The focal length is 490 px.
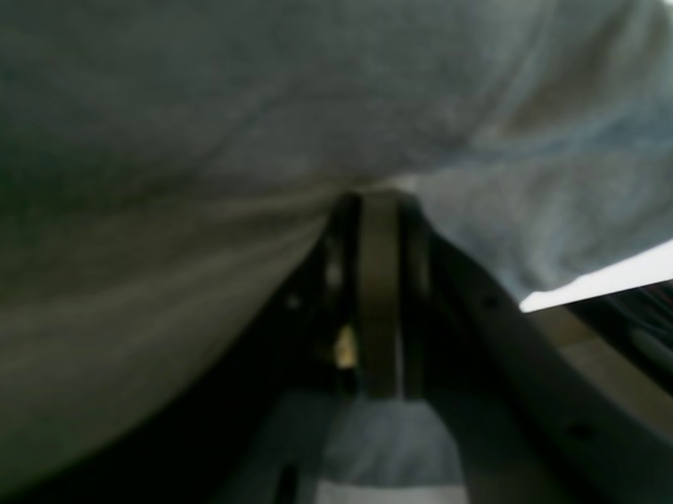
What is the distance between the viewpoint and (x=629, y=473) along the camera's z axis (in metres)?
0.050

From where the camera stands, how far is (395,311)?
0.094 metres

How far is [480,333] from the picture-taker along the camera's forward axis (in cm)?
7.3

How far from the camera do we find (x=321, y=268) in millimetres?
92

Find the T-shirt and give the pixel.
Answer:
(168,121)
